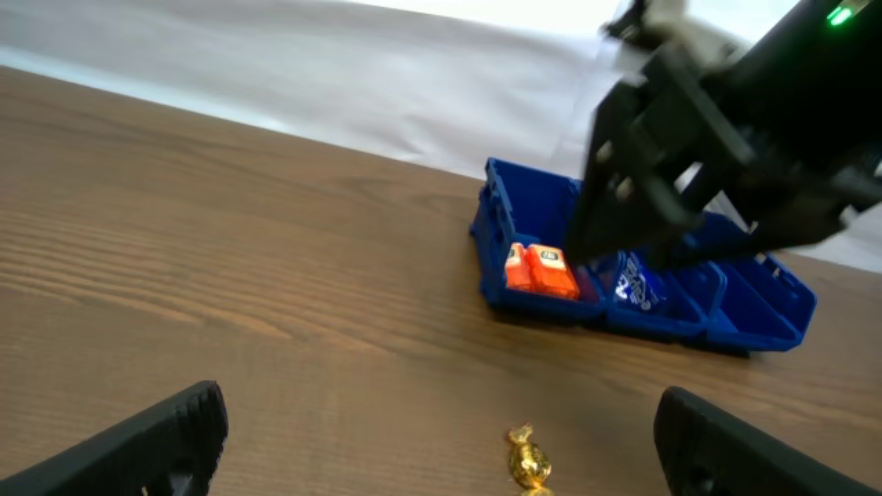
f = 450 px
Need the left-right offset of the orange box seen at <553, 277> wrt the fingertips. I need it in millimeters. Return JSON. Positive means right.
Answer: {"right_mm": 92}
Determine the axial distance between the fingertips and the orange box seen at <553, 277>. I need it in millimeters. Return JSON.
Answer: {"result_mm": 286}
